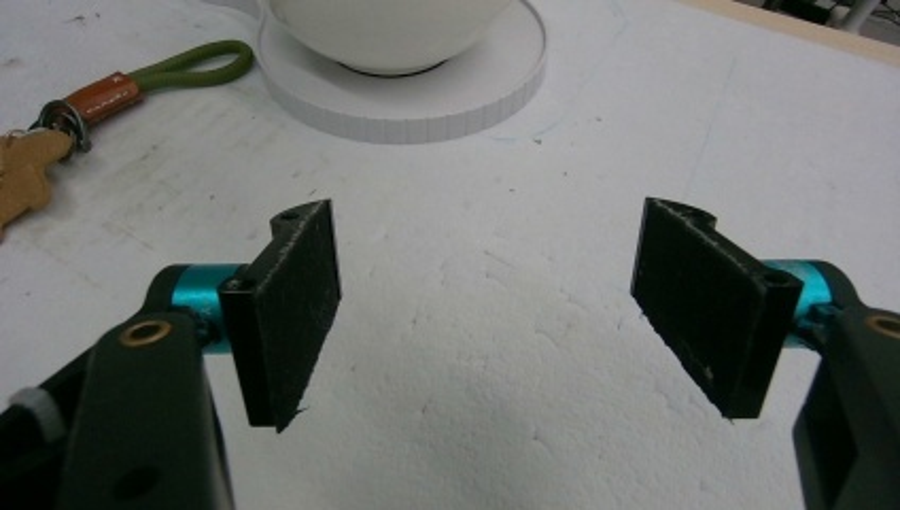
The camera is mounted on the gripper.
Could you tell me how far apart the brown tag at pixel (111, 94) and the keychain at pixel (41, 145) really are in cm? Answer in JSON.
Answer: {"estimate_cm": 4.4}
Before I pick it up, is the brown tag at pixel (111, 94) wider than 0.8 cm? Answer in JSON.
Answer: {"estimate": true}
